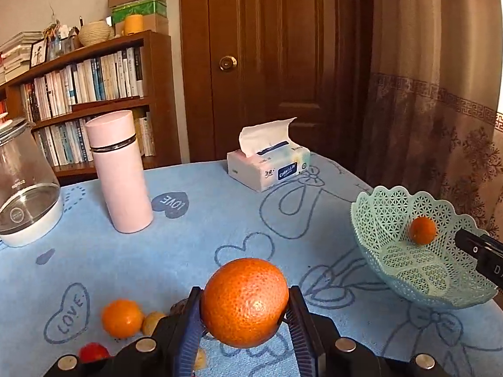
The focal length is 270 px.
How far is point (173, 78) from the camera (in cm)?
104.5
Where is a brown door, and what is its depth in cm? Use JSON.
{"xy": [284, 45], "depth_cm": 95.5}
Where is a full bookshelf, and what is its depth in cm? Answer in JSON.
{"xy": [81, 84], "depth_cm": 89.5}
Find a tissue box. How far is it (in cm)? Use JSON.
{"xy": [270, 168], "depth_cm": 43.5}
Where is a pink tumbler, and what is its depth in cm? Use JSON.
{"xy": [120, 172], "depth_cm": 31.2}
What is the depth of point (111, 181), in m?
0.316
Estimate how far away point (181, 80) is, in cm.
105.3
